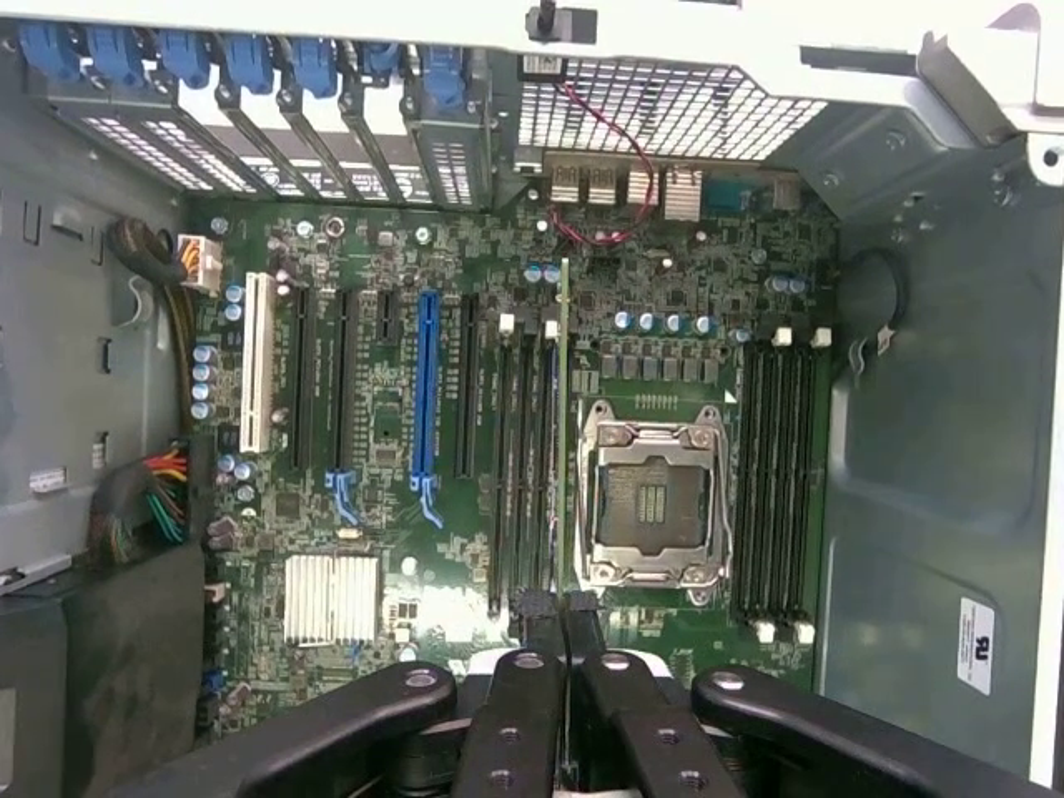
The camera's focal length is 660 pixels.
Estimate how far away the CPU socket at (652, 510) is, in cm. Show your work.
True size ≈ 8.2 cm
Edges: (651, 586), (654, 423)
Size in the image = √((654 - 651)² + (586 - 423)²) = 163 px
Distance from the camera = focal length × true size / size in the image = 660 × 8.2 / 163 = 33.2 cm
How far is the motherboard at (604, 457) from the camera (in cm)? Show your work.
True size ≈ 30.4 cm
Edges: (218, 466), (823, 453)
Size in the image = √((823 - 218)² + (466 - 453)²) = 605 px
Distance from the camera = focal length × true size / size in the image = 660 × 30.4 / 605 = 33.2 cm
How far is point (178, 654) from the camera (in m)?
0.280
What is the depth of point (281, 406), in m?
0.324
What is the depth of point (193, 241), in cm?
29.7
